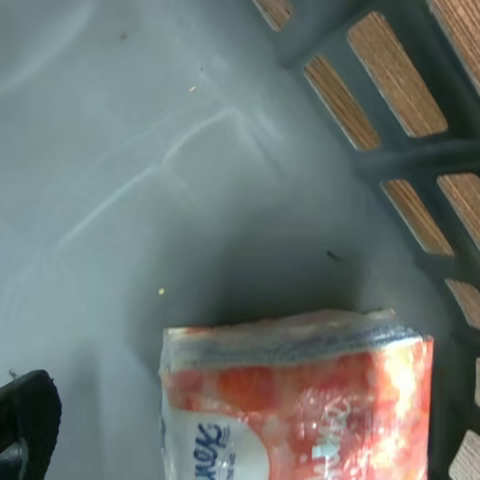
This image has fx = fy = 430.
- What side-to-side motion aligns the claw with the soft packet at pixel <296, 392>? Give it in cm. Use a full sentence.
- The sideways correction needed to align the end effector with the soft packet at pixel <296, 392> is 0.4 centimeters right.
